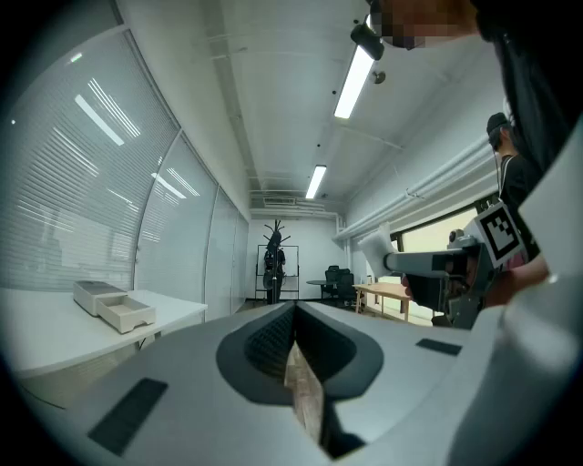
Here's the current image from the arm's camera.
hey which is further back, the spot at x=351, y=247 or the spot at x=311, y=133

The spot at x=351, y=247

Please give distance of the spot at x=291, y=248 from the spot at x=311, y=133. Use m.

2.88 meters

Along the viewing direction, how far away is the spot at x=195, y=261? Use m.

1.45 meters

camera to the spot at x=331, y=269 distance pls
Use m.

3.52 meters

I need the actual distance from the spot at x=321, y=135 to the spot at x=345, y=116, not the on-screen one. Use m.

0.97 meters

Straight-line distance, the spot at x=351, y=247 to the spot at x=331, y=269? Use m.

1.00 meters

